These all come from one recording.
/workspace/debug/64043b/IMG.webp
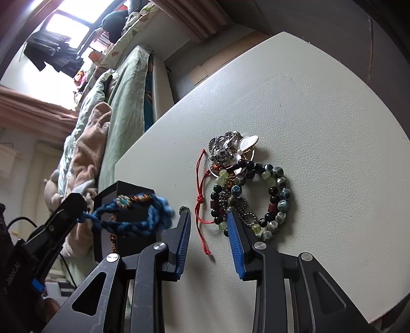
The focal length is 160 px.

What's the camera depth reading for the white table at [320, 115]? 4.3 inches
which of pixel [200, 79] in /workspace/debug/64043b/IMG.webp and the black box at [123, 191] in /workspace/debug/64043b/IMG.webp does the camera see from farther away Pixel [200, 79] in /workspace/debug/64043b/IMG.webp
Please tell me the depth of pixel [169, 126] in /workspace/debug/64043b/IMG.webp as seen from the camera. 9.4 inches
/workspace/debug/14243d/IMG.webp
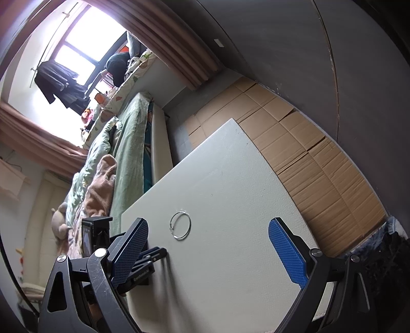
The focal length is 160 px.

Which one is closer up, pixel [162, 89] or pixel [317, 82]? Pixel [317, 82]
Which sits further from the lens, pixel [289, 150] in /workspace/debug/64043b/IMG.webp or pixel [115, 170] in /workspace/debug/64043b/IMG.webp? Pixel [115, 170] in /workspace/debug/64043b/IMG.webp
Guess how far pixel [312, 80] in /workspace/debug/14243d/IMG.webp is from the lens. 16.0 inches
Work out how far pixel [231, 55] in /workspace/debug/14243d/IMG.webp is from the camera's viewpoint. 37.7 inches
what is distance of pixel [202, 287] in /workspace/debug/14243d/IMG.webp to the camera 7.9 inches
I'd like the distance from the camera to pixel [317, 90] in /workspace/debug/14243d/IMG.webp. 16.3 inches
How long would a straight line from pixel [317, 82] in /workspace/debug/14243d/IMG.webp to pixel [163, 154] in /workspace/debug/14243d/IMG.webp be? 36.2 inches
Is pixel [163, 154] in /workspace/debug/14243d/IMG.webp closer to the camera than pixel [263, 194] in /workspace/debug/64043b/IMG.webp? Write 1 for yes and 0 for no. 0
